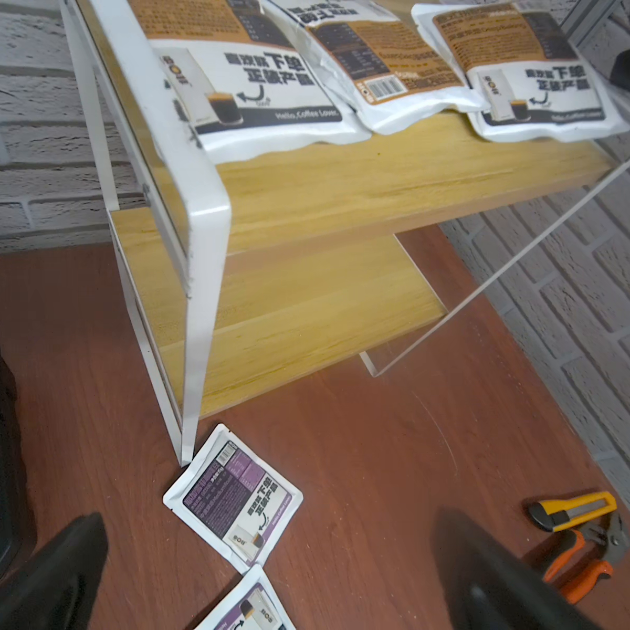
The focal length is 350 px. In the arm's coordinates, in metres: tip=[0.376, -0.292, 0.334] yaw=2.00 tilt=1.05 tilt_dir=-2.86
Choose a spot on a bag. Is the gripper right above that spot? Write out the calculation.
Bag: pixel (369, 58)
Where the gripper would land: (195, 551)
Gap right in the picture ≈ 0.041 m
Gap up in the picture ≈ 0.185 m
Picture right, in the arm's axes = (cos(yaw), sin(yaw)) = (cos(2.00), sin(2.00)) = (-0.416, 0.909)
Picture up, in the arm's axes = (-sin(yaw), cos(yaw)) = (-0.909, -0.416)
Move = gap right × picture right + gap up × picture up = 0.041 × (-0.416, 0.909) + 0.185 × (-0.909, -0.416) = (-0.185, -0.040) m
New position = tip + move = (0.376, -0.292) + (-0.185, -0.040) = (0.191, -0.332) m
Distance to move = √((-0.185)² + (-0.040)²) = 0.189 m
Lined up (within 0.02 m)? 0.189 ≥ 0.02, so no
